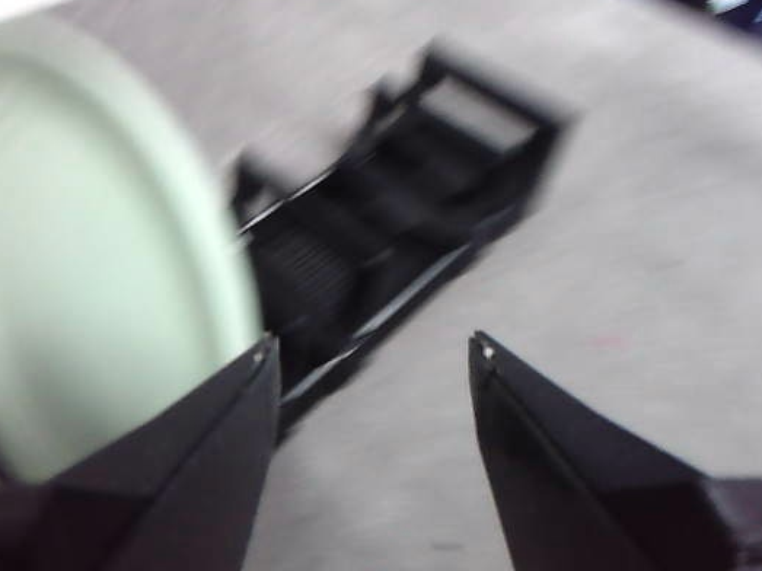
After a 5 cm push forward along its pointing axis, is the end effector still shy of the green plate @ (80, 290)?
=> Yes
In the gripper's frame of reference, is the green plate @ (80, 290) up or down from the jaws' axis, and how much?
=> Down 4.3 cm
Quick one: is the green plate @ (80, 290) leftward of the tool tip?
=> Yes
